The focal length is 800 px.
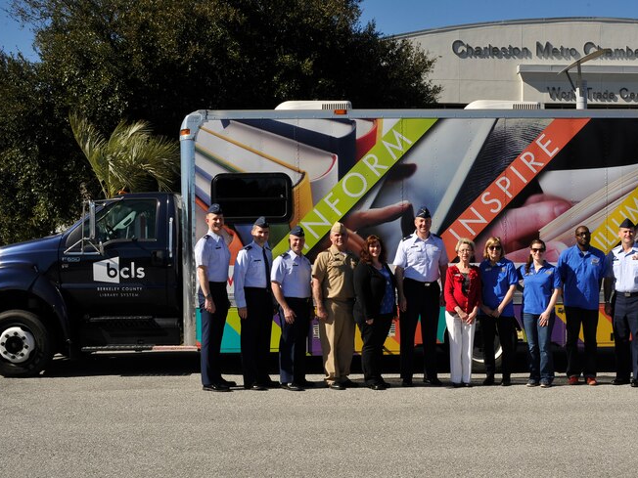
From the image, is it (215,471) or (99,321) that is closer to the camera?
(215,471)

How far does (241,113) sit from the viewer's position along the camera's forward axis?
374 inches

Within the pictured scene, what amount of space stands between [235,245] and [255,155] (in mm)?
1087

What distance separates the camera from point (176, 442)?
6410 millimetres

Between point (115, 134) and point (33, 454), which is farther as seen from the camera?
point (115, 134)

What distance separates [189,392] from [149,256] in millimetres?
1850

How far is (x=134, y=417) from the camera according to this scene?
7.38 metres

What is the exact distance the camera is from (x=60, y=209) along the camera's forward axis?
18087mm

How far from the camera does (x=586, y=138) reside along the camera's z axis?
950cm

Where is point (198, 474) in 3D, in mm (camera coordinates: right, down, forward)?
(-819, 1601, 5468)

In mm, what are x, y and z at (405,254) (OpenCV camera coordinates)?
(963, 174, 8869)

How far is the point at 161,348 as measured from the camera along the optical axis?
32.1ft

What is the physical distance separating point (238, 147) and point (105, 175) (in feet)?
20.8

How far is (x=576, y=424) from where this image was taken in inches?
268

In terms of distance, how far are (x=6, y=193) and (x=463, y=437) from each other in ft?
47.9

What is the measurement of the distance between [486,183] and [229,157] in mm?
3058

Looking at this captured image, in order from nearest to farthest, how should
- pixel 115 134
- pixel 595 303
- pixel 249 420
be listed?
pixel 249 420, pixel 595 303, pixel 115 134

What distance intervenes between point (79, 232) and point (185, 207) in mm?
1383

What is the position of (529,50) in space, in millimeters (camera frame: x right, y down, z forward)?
(7752, -6945, 29168)

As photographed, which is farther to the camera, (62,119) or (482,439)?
(62,119)

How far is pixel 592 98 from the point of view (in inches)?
1128

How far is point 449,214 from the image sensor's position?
942cm

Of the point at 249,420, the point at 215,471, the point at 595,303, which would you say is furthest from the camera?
the point at 595,303
